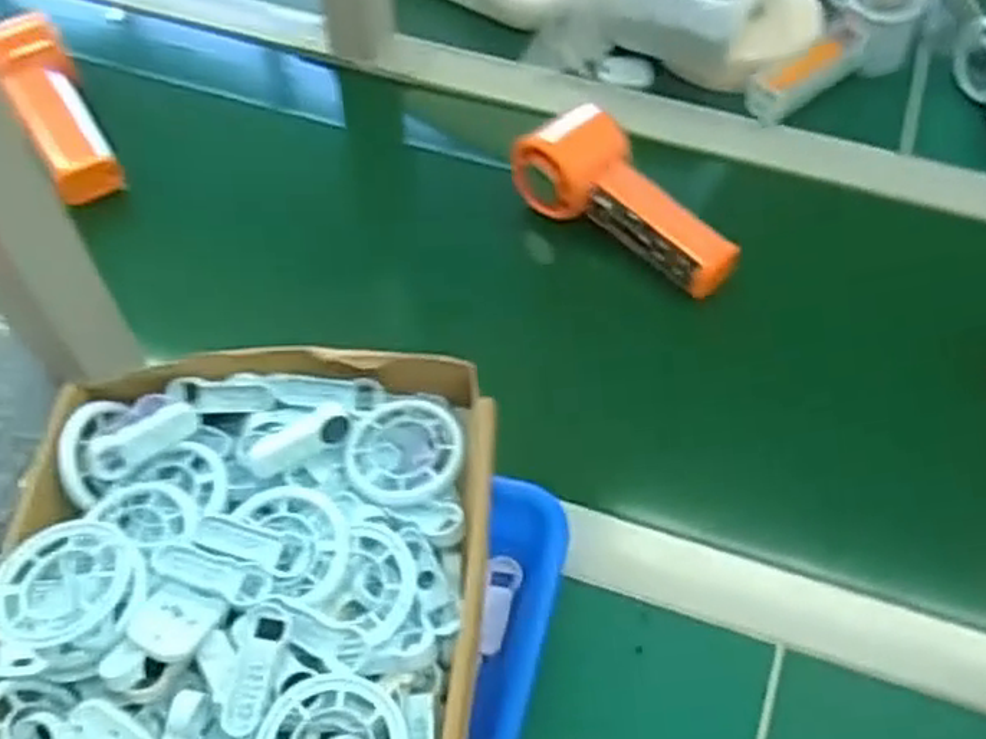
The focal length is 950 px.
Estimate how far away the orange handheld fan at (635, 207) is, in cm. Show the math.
Edge pixels: (536, 127), (703, 299)
Real size ≈ 15.6 cm
Size in pixels = sqrt((703 - 536)^2 + (299 - 127)^2) = 240 px
Depth = focal length * real size / size in pixels = 950 * 15.6 / 240 = 61.8 cm
